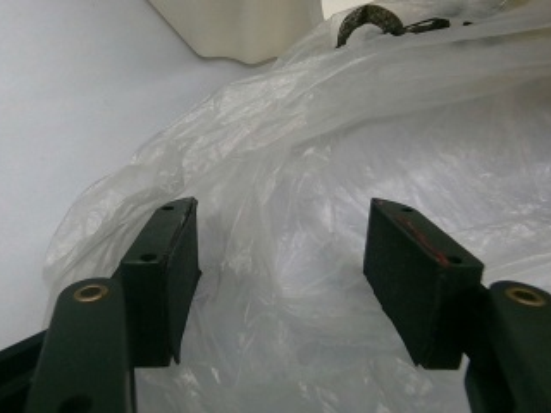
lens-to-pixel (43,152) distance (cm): 12.8
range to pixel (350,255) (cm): 10.1
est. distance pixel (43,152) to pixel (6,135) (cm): 1.8
